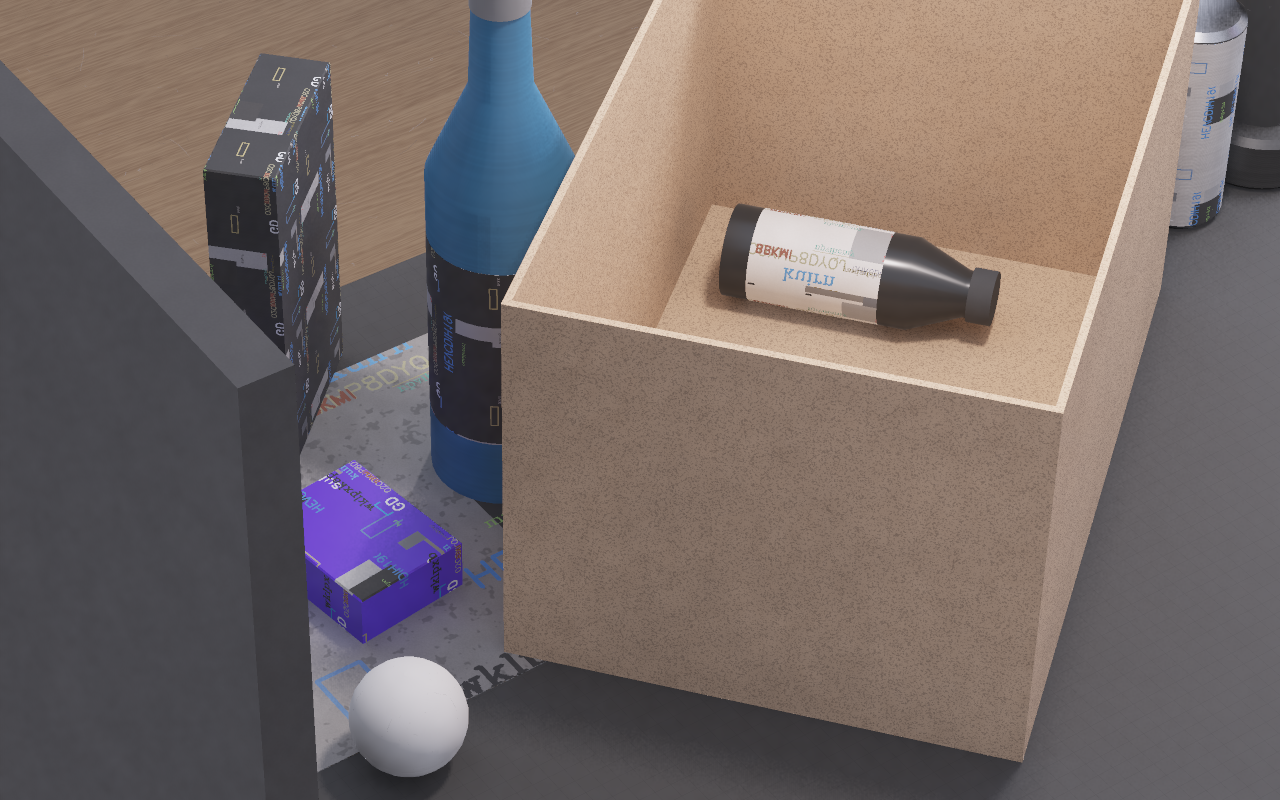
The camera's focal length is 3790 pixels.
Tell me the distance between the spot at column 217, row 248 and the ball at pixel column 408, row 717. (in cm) 27
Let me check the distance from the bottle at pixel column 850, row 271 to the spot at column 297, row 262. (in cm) 31
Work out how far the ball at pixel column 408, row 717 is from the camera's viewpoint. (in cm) 176
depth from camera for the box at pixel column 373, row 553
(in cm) 187
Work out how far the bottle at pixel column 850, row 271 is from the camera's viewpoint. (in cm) 203
